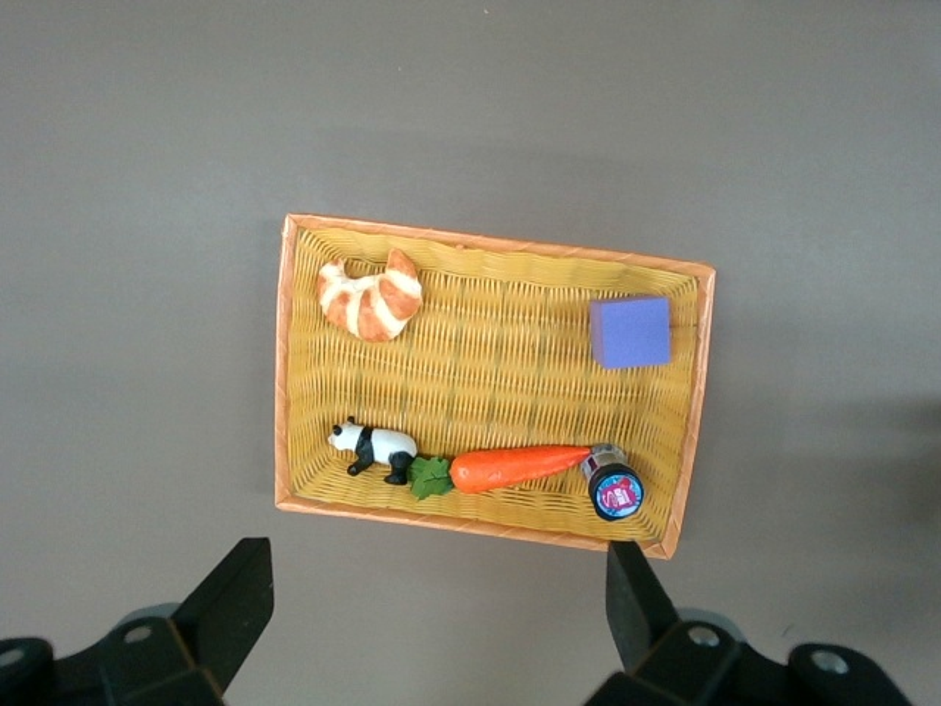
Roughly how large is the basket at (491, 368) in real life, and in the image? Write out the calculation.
Real span ≈ 39.6 cm
Edge pixels: (277, 360), (701, 412)
Span in pixels = √((701 − 277)² + (412 − 360)²) = 427 px
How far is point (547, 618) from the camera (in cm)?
63.0
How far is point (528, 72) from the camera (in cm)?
54.9
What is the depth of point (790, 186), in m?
0.56
